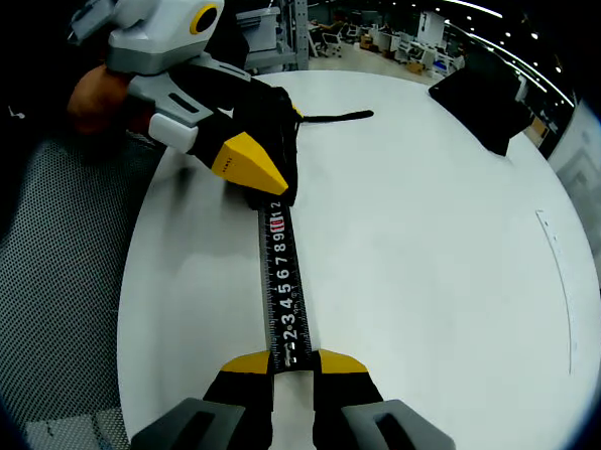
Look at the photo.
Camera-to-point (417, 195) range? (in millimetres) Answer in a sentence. I'd estimate 185 millimeters.
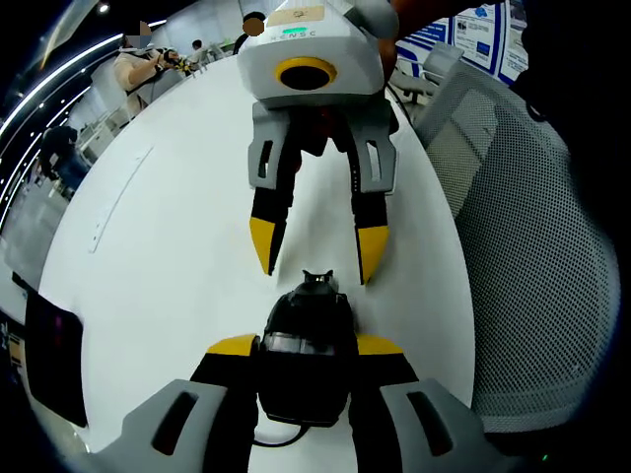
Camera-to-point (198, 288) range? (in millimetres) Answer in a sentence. I'd estimate 191 millimeters.
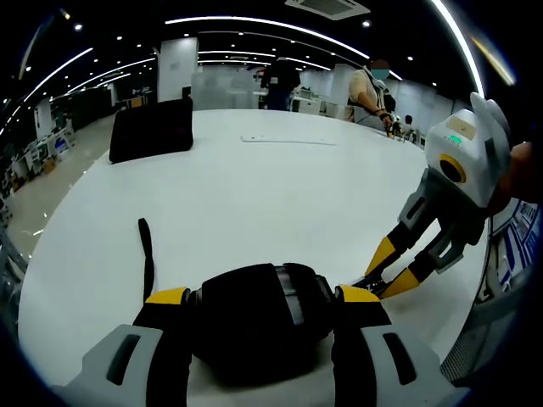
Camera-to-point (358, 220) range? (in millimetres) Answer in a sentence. I'd estimate 254 millimeters.
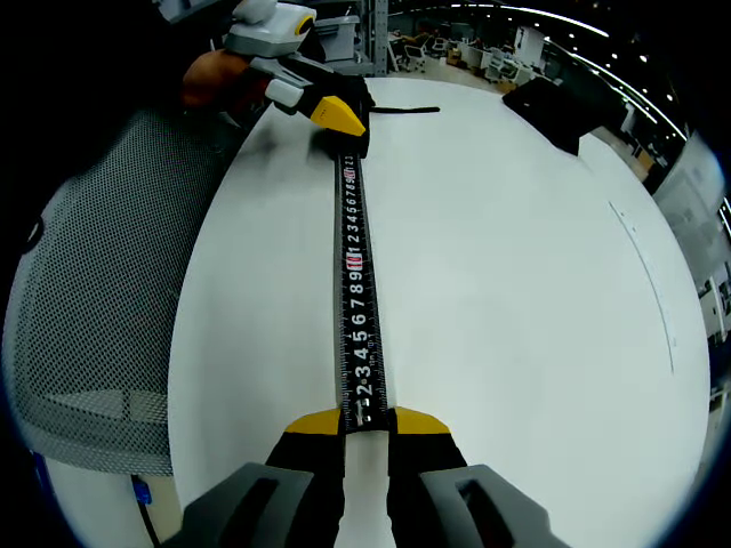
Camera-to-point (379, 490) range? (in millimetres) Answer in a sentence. I'd estimate 104 millimeters.
